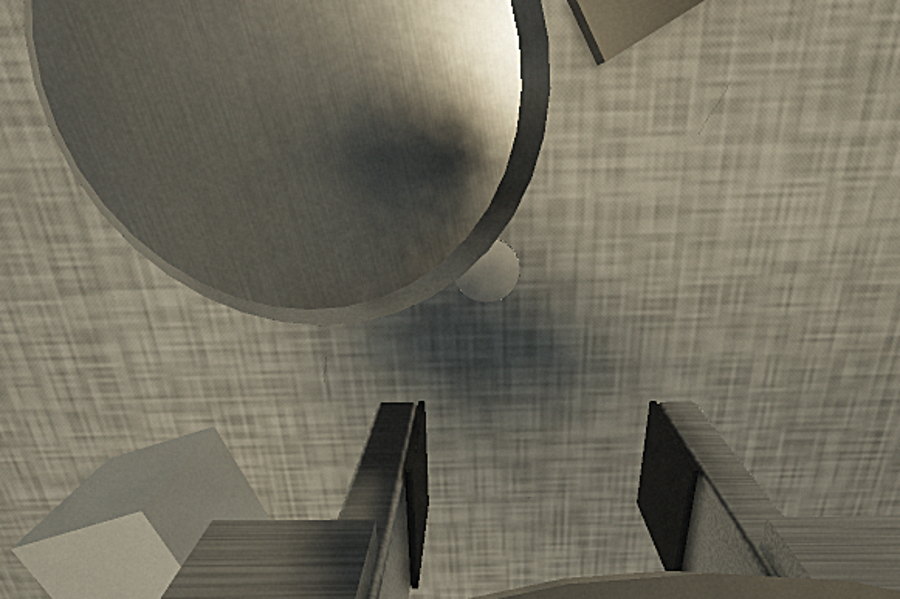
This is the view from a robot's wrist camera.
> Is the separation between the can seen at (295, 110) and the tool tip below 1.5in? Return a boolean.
false
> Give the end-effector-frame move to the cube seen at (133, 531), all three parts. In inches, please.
left by 5.0in / down by 3.0in / forward by 2.7in
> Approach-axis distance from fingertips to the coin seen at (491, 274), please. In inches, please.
4.5in
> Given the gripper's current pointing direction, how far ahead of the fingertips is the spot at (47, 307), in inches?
4.7in
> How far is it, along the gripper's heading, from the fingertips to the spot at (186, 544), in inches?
3.0in
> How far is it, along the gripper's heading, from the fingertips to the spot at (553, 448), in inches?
4.6in
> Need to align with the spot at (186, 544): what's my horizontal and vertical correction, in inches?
left by 4.5in / down by 3.5in
